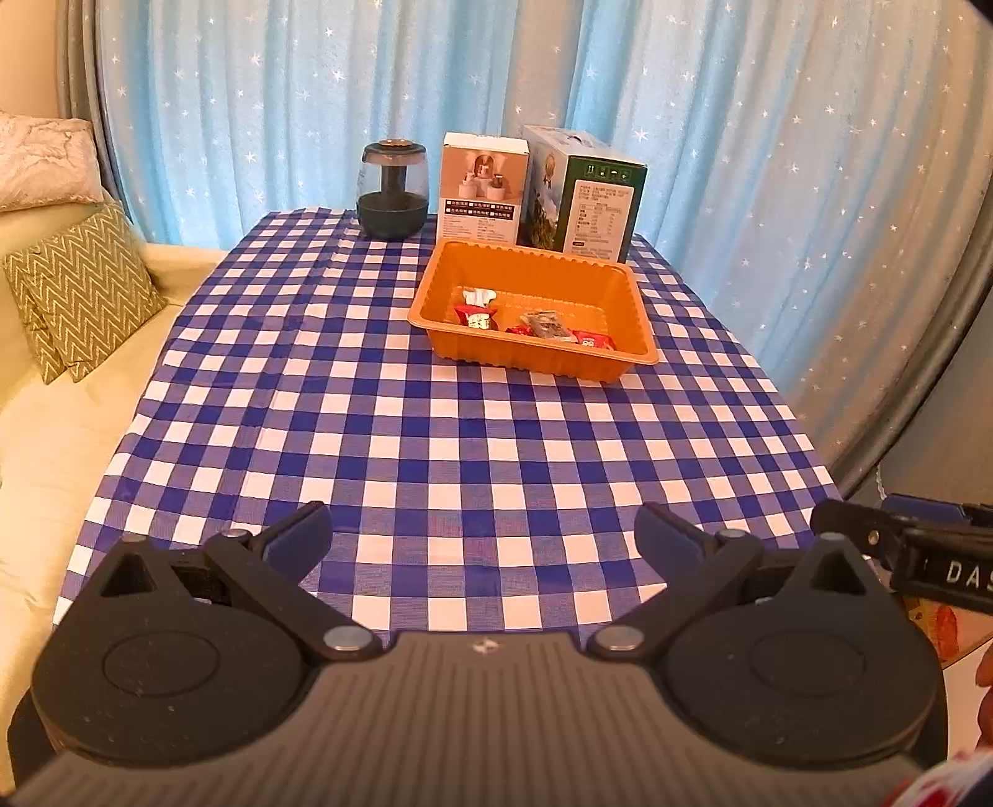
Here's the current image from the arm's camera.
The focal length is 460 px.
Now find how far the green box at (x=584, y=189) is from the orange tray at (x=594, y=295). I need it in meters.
roughly 0.158 m
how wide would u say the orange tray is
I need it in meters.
roughly 0.276 m
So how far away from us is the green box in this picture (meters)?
roughly 0.610 m
